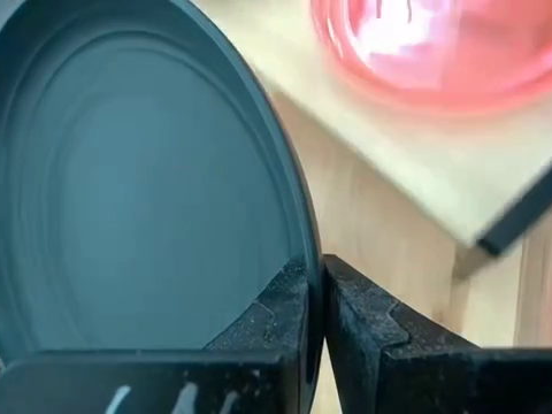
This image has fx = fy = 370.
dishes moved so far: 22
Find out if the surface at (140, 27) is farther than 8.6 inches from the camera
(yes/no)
No
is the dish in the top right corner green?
no, it's pink
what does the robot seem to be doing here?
moving a plate
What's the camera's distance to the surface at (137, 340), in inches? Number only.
5.9
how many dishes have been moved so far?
22 dishes have been moved so far.
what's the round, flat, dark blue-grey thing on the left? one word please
plate
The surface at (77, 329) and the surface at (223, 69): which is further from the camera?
surface at (77, 329)
